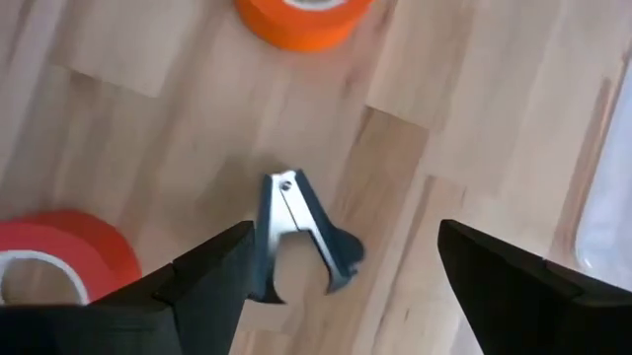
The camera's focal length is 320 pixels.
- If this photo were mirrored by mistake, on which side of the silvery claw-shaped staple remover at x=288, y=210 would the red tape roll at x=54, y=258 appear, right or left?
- right
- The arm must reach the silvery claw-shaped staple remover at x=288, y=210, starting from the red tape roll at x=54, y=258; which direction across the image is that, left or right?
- right
